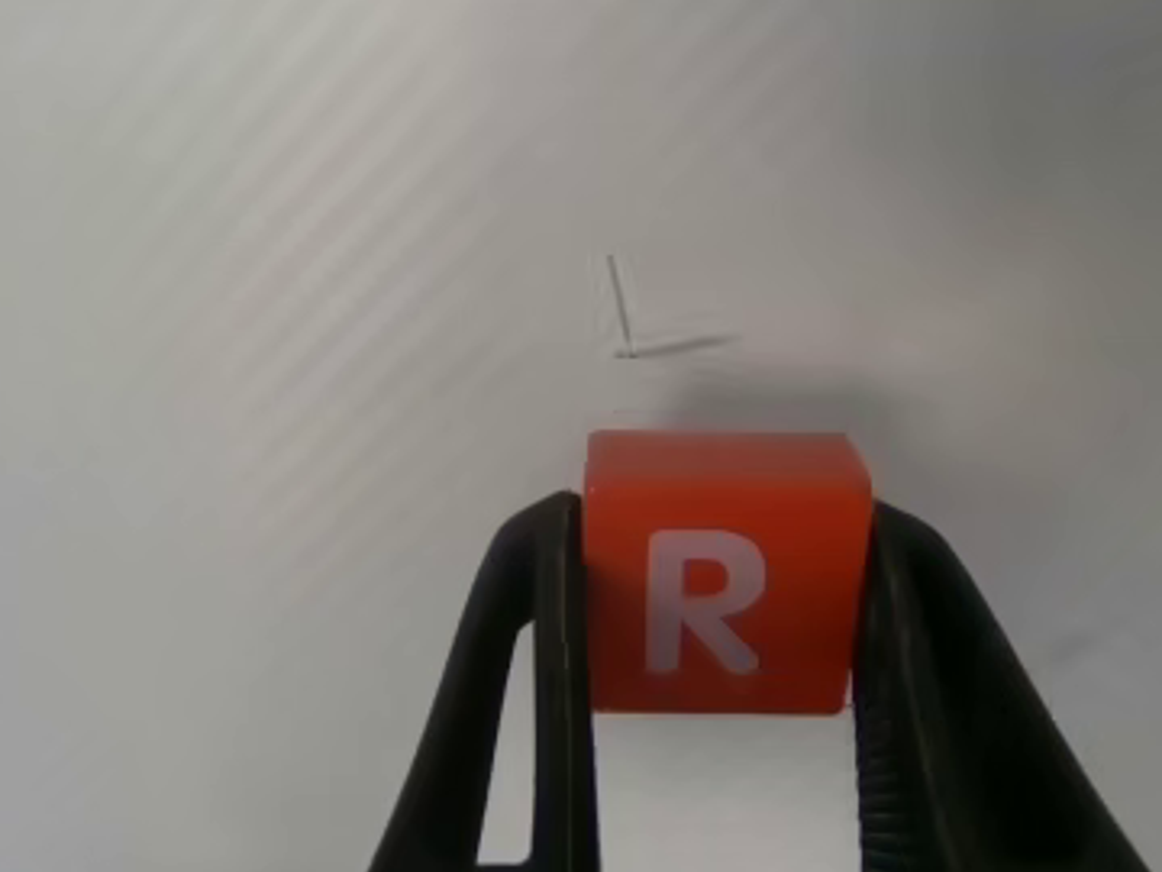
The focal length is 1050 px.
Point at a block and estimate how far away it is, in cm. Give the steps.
Position in the image: (721, 511)
Edge pixels: (588, 570), (859, 575)
Size in pixels = √((859 − 588)² + (575 − 570)²) = 271 px
True size ≈ 2.9 cm
Distance from the camera = focal length × true size / size in pixels = 1050 × 2.9 / 271 = 11.2 cm
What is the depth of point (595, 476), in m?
0.110
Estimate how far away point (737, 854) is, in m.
0.188
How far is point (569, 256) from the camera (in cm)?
13.6
